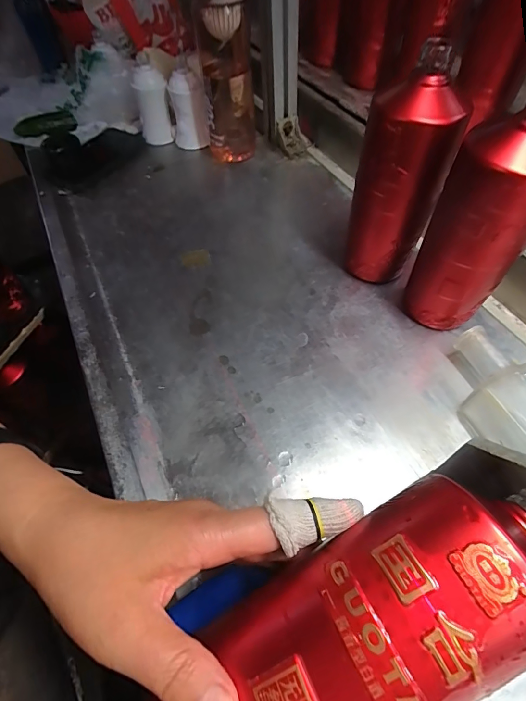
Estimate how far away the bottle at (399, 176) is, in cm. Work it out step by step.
Endpoints: (444, 38), (363, 281)
Physical size ≈ 25.9 cm
Size in pixels = sqrt((444 - 363)^2 + (281 - 38)^2) = 256 px
Focal length ≈ 370 px
Depth = focal length * physical size / size in pixels = 370 * 25.9 / 256 = 37.4 cm
